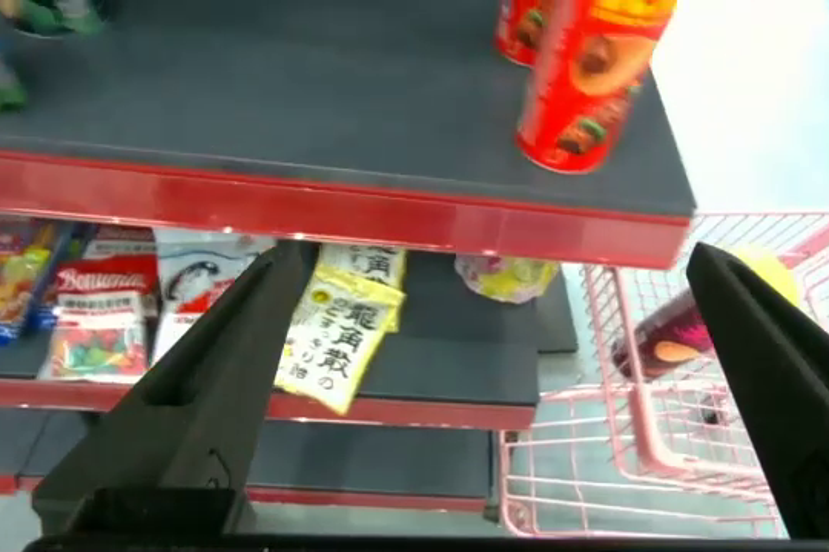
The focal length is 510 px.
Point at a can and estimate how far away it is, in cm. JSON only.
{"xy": [601, 31], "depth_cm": 26.0}
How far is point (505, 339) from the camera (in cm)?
74.0
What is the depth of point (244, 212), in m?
0.33
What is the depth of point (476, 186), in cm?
32.7
